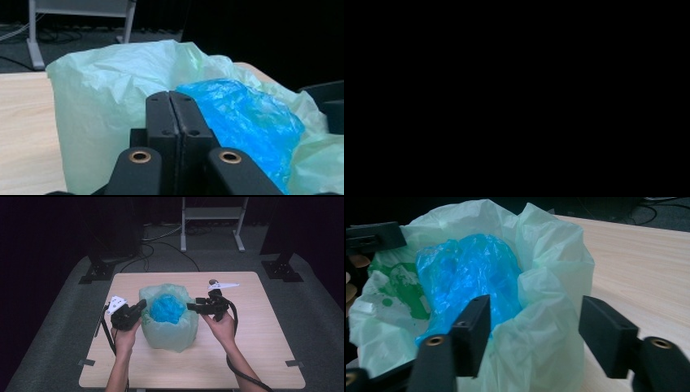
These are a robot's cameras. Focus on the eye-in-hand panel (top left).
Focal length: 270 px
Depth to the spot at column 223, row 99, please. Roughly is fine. Around 15 centimetres.
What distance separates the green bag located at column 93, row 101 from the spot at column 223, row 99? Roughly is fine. Around 7 centimetres.
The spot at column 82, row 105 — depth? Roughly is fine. Around 14 centimetres.
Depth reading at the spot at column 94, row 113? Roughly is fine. Around 14 centimetres.
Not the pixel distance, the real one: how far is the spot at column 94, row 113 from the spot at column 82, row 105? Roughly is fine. Around 1 centimetre.
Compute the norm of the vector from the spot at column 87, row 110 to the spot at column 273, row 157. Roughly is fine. Around 10 centimetres.
